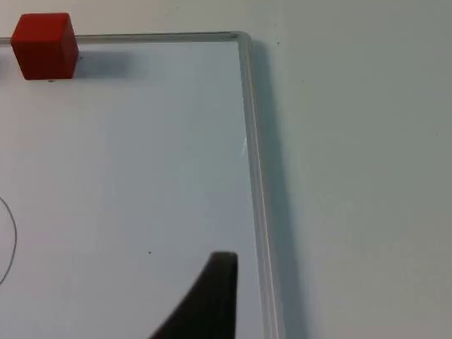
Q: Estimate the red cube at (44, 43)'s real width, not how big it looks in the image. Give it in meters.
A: About 0.064 m
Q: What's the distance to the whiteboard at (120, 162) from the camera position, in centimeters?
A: About 47.5 cm
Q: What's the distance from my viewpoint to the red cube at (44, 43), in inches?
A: About 20.0 in
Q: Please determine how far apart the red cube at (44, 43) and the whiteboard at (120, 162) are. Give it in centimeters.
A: About 14.6 cm
